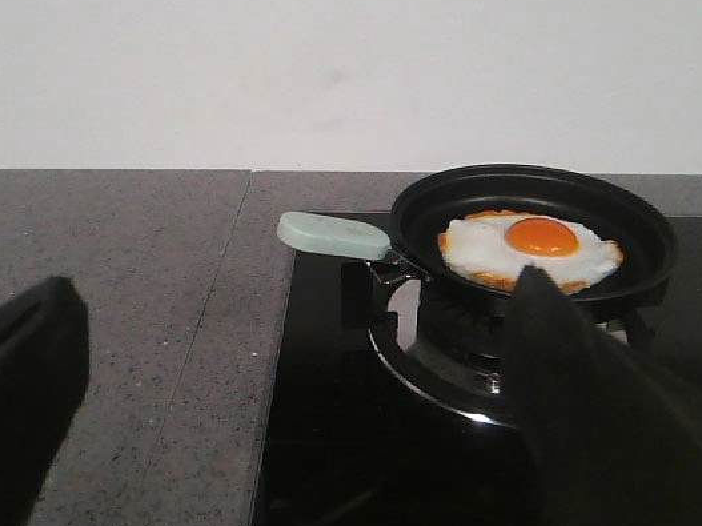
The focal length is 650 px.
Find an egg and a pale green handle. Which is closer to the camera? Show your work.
Egg: at (486, 247), depth ≈ 40.1 cm
Pale green handle: at (308, 233), depth ≈ 34.0 cm
Depths: 34.0 < 40.1
Closer to the camera: pale green handle
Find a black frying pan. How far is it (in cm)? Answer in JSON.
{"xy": [620, 215], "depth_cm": 42.4}
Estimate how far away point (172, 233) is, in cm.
57.9
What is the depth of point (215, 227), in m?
0.59
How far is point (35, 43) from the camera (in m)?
0.64
